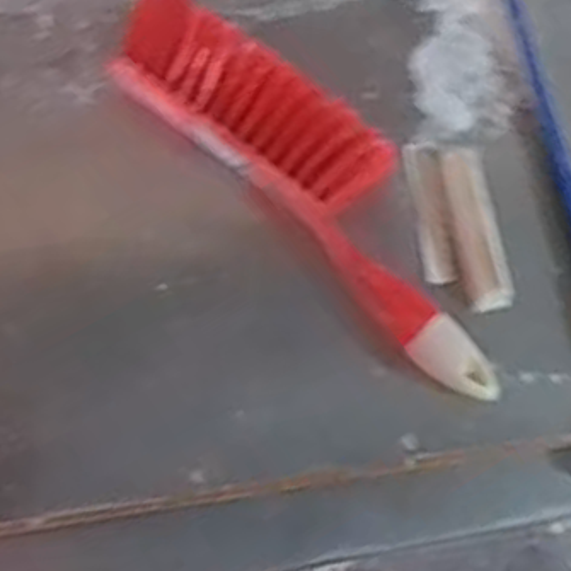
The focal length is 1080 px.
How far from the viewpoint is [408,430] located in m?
0.611

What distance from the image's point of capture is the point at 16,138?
655mm

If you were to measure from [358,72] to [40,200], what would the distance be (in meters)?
0.214

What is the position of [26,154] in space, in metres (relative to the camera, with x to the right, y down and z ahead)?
(-0.156, -0.079, 0.654)

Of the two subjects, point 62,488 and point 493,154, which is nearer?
point 62,488

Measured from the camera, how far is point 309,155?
0.625 meters

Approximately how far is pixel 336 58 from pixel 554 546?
2.982ft

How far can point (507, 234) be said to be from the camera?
645mm

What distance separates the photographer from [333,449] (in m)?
0.609

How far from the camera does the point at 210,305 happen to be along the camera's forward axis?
25.04 inches

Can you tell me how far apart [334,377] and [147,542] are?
0.448 ft

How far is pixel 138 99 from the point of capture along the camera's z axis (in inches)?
25.24

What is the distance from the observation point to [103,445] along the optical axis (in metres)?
0.606

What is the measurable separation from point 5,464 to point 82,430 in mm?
43

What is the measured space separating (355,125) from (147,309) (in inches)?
6.35

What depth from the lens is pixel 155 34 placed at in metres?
0.627

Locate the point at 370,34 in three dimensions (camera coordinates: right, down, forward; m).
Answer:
(0.055, -0.162, 0.692)

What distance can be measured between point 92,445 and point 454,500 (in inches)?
8.07

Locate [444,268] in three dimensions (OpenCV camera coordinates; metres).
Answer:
(0.093, -0.010, 0.637)
